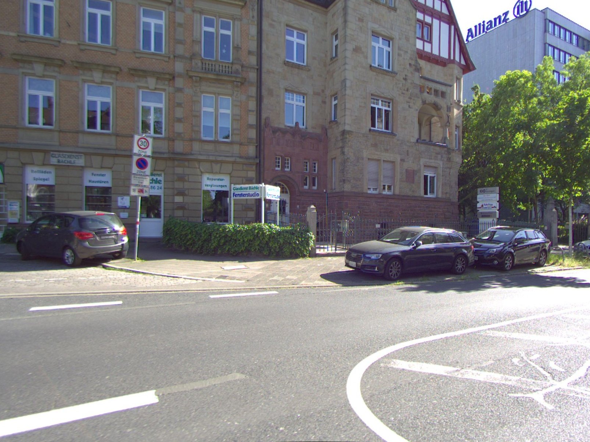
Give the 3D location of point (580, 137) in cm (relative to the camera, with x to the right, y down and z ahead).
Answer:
(1353, -382, 1629)

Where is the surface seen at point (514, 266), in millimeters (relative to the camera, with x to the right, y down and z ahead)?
(8164, 1617, 12930)

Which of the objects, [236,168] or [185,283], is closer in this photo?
[185,283]

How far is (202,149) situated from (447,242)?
1263 centimetres

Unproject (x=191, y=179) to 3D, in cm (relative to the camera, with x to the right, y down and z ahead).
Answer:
(-516, -199, 1865)

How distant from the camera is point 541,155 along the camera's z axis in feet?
52.0

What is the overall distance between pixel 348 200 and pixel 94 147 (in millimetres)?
12701

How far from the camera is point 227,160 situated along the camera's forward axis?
19031mm

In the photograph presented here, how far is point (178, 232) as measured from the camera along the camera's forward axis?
15021mm

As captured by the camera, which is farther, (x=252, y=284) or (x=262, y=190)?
(x=262, y=190)

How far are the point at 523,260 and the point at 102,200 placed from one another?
21712 mm

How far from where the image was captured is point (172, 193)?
18.4 m

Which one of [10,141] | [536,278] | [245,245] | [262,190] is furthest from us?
[10,141]

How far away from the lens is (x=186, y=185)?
18602 mm

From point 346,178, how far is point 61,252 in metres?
13.2

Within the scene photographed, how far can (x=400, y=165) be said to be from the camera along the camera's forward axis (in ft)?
71.1

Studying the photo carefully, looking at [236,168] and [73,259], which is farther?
[236,168]

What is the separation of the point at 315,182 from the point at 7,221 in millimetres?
14598

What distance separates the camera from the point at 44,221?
12.0 m

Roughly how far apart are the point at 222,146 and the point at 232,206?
3007mm

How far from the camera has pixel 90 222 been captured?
459 inches

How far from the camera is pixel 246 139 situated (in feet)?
63.4

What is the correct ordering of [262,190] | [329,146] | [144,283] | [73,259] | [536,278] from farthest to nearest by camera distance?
[329,146], [262,190], [73,259], [536,278], [144,283]
